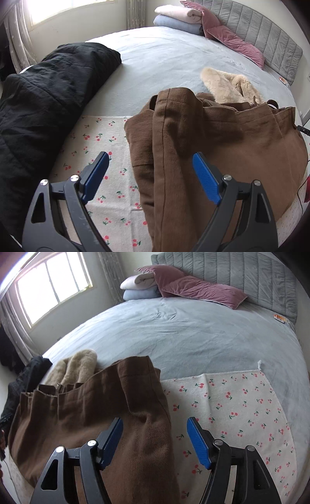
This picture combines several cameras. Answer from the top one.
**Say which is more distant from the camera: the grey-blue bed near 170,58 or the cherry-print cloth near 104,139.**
The grey-blue bed.

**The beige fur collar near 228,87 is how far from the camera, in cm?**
23.5 centimeters.

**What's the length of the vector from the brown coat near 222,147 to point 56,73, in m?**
0.391 meters.

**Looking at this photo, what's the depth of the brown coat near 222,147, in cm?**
15.6 centimeters.

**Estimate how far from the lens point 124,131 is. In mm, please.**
216 millimeters.

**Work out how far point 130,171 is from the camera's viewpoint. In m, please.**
0.170 meters.

